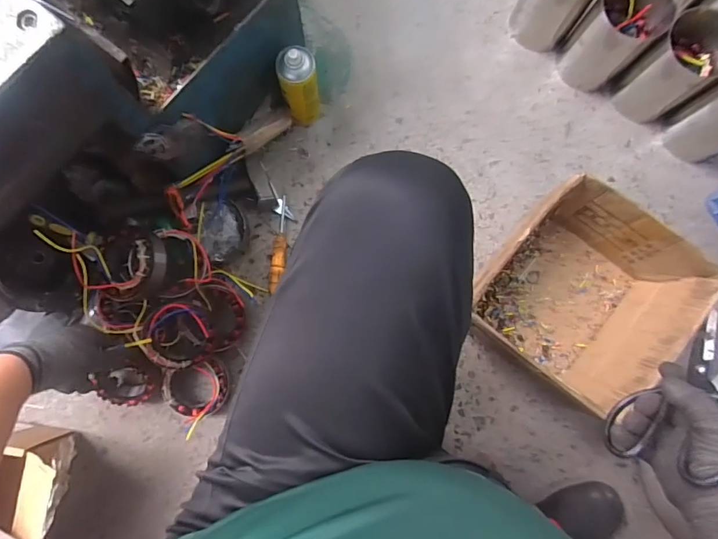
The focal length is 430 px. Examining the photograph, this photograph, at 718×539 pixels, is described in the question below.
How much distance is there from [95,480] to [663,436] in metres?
0.864

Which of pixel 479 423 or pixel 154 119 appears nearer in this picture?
pixel 154 119

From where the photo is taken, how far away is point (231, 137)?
727 mm

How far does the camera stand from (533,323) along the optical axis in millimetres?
797

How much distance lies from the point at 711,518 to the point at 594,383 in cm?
38.0

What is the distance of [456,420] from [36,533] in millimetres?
667

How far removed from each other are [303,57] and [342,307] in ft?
1.655

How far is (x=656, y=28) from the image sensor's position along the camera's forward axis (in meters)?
0.767

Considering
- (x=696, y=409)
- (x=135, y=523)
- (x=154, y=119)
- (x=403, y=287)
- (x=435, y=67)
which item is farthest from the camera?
(x=435, y=67)

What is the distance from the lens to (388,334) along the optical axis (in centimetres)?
33.9

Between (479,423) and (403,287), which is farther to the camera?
(479,423)

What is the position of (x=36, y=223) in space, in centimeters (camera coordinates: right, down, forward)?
(-52.9, -7.4, 69.5)

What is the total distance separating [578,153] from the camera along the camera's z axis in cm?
84.9

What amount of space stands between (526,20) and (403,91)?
26.0 cm

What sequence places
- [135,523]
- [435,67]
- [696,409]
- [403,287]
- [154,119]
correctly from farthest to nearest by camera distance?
[435,67]
[135,523]
[154,119]
[696,409]
[403,287]

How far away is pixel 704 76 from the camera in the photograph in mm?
760

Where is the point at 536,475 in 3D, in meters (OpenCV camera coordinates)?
(0.312, 0.364, 0.764)

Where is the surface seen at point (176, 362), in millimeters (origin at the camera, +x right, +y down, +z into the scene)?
(-294, 151, 685)

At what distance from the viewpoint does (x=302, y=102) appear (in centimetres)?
74.7

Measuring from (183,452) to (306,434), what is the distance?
526mm

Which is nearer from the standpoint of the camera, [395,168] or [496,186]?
[395,168]

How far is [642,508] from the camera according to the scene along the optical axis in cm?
75.8

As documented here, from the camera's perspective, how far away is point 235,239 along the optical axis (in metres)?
0.781
